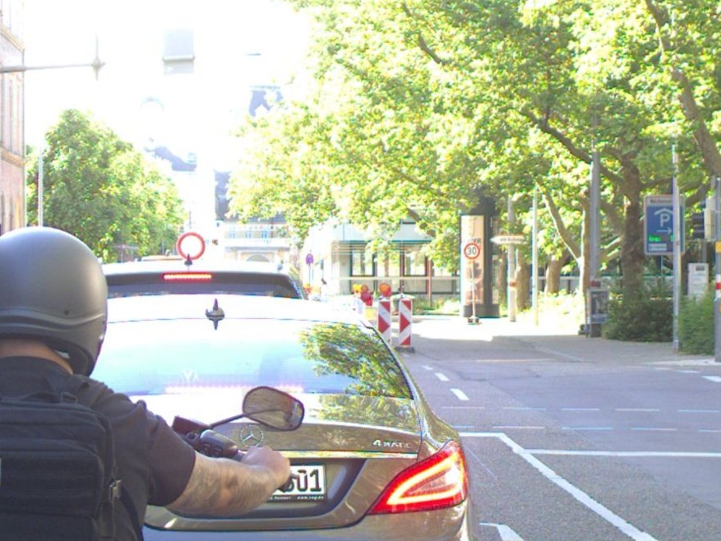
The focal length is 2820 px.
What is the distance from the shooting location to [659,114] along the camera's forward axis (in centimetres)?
6892

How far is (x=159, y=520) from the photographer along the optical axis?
16.8 ft

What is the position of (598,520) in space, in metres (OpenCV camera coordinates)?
(1.50, 1.56, 17.77)

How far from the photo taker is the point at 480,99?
247ft

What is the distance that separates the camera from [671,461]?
2383cm

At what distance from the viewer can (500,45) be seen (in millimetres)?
70603

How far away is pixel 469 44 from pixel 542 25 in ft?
10.3

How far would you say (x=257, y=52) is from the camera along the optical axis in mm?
51817

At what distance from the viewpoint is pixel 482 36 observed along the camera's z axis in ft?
232

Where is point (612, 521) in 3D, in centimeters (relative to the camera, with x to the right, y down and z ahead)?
(158, 156, 1769)

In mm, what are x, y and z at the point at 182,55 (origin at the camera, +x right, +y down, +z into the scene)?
(-3274, -3922, 51759)

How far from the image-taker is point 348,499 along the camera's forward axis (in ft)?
31.6

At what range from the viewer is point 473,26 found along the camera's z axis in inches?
3056
